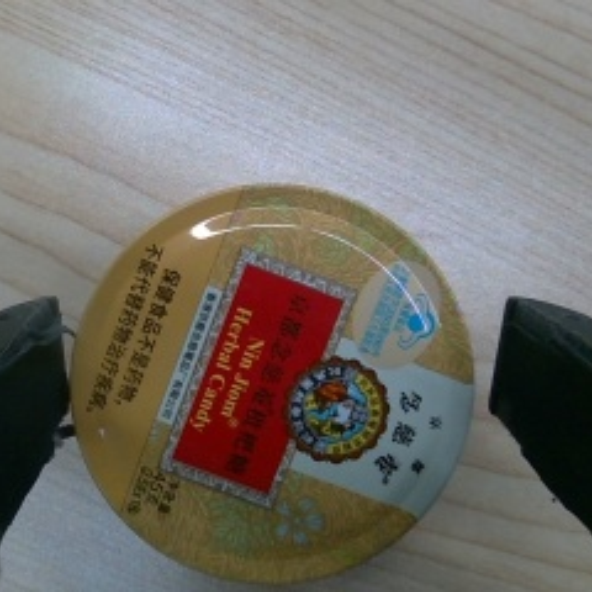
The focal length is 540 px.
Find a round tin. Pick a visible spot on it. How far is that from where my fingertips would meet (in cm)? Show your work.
Where the fingertips would meet: pixel (278, 326), depth ~ 11.2 cm
Round tin: pixel (275, 356), depth ~ 9.0 cm
Forward = object depth - fingertip depth = 9.0 - 11.2 = -2.2 cm
Right of the fingertips ~ -0.2 cm
Down from the fingertips ~ 0.4 cm
Straight-line distance = sqrt(forward**2 + right**2 + down**2) = sqrt((-2.2)**2 + (-0.2)**2 + 0.4**2) = 2.2 cm
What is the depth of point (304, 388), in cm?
9.0
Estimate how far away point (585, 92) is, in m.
0.113
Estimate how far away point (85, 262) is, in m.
0.112
